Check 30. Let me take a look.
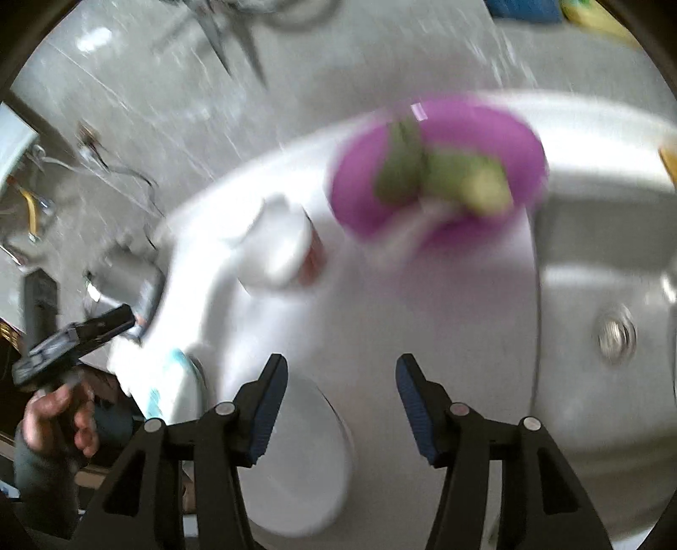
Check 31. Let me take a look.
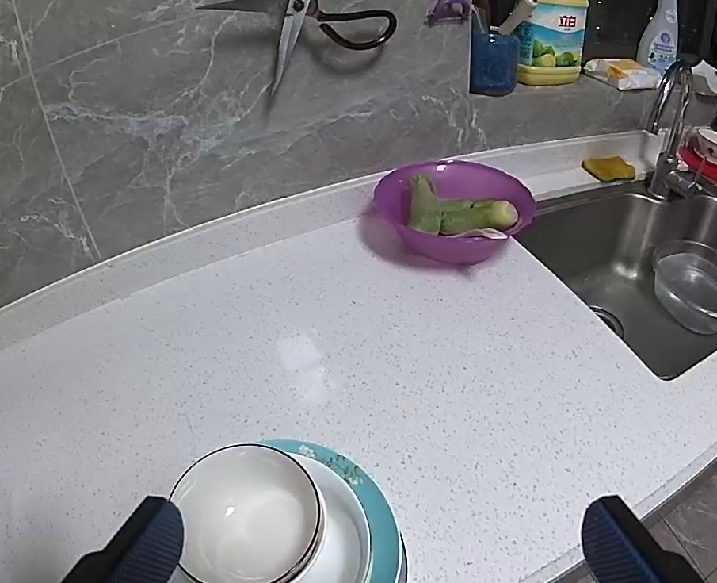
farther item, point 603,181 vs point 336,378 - point 603,181
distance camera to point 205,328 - 22.8 inches
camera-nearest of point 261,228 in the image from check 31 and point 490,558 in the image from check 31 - point 490,558 in the image from check 31
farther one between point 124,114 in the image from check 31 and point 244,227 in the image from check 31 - point 244,227 in the image from check 31
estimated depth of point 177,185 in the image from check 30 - 21.9 inches
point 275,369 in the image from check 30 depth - 4.0 inches
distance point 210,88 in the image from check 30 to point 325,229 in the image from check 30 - 12.5 inches
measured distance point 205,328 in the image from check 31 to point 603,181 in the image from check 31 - 29.7 inches
